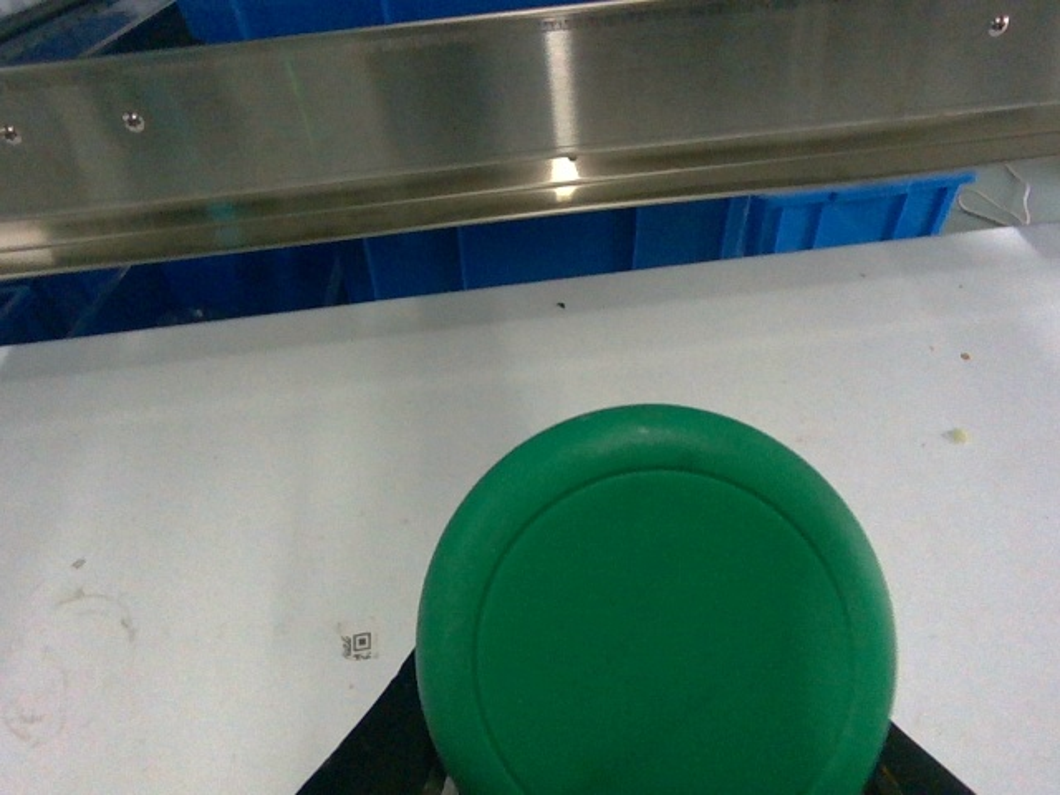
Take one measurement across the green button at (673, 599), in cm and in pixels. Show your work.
Physical size ≈ 4.7 cm
Edges: (421, 599), (890, 599)
Apparent size = 890 − 421 = 469 px
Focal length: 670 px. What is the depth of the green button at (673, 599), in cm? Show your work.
Depth = focal length × physical size ÷ apparent size = 670 × 4.7 ÷ 469 = 6.7 cm
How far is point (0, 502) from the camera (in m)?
0.357
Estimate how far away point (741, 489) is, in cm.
6.3
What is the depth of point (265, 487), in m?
0.352
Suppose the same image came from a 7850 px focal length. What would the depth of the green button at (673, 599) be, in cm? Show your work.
Depth = focal length × physical size ÷ apparent size = 7850 × 4.7 ÷ 469 = 78.7 cm
